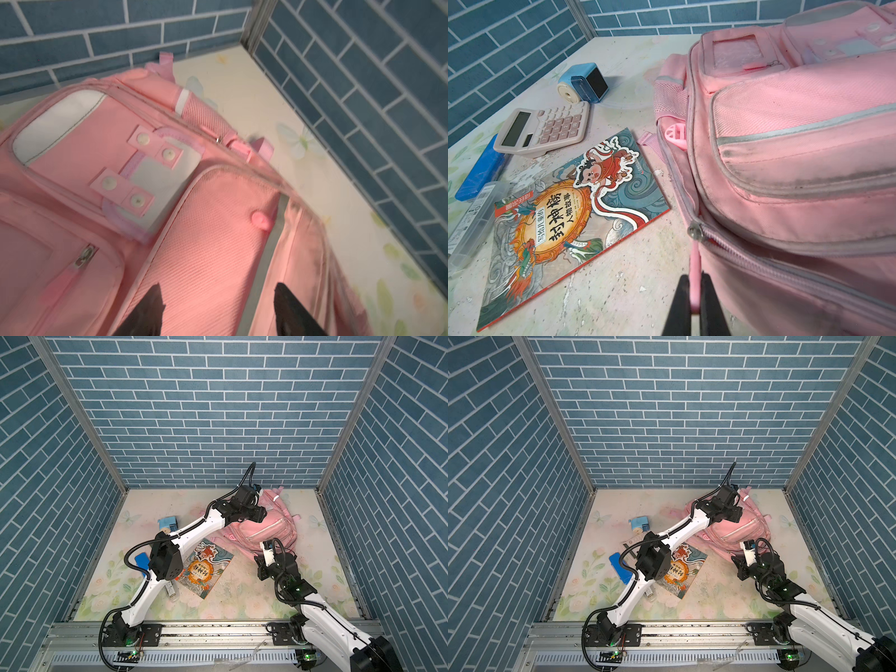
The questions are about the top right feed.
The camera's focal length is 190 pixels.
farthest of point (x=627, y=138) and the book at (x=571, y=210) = point (x=627, y=138)
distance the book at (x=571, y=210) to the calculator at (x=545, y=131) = 19.5 cm
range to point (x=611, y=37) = 69.5 cm
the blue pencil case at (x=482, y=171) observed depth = 38.6 cm
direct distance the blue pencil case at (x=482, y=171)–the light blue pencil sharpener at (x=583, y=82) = 24.0 cm
